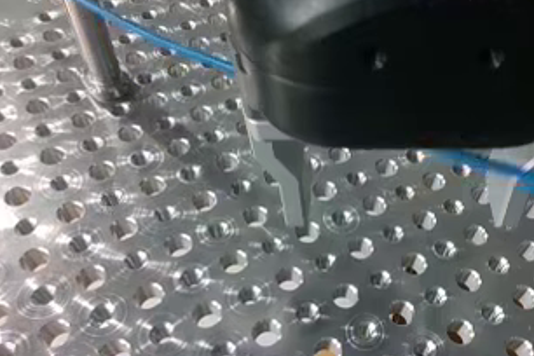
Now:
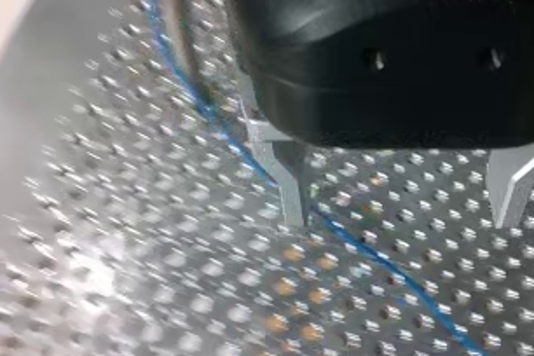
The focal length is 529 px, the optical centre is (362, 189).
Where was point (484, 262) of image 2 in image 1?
out of view
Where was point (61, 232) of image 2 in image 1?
out of view
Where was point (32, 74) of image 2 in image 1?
out of view
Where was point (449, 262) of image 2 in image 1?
[497, 347]
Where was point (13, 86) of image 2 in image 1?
out of view
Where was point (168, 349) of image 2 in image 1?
out of view
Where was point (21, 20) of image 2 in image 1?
out of view
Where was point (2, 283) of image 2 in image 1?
out of view
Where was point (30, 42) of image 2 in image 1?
out of view
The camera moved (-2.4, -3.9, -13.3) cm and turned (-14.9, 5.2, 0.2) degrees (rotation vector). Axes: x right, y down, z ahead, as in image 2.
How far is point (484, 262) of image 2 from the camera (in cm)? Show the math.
In image 1: out of view, so can't triangulate
Depth by eye: about 32.4 cm
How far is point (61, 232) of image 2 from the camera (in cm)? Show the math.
In image 1: out of view, so can't triangulate
Depth by eye: about 28.3 cm
